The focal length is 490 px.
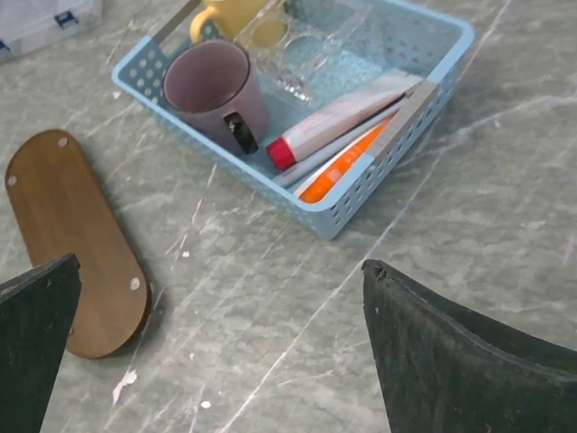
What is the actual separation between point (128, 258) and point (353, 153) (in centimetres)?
23.3

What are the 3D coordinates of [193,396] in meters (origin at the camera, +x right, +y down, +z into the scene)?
(-0.082, 0.155, 0.411)

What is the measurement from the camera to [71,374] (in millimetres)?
445

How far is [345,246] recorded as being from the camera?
44.0 centimetres

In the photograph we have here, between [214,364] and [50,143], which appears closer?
[214,364]

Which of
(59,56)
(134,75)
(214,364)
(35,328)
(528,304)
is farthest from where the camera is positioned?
(59,56)

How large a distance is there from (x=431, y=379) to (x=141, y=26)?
66.6 centimetres

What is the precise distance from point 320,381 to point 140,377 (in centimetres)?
16.4

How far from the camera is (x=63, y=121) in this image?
60.3cm

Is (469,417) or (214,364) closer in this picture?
(469,417)

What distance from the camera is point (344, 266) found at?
433mm

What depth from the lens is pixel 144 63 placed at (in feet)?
1.672

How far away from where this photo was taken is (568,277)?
0.390 meters

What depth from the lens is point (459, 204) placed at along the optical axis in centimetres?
43.4

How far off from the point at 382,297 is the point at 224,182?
1.262 ft

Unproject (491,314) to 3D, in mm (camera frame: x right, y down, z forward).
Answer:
(154, 75, 390)

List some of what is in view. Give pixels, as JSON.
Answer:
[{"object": "orange tube", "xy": [343, 165]}]

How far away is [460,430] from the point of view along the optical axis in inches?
3.46
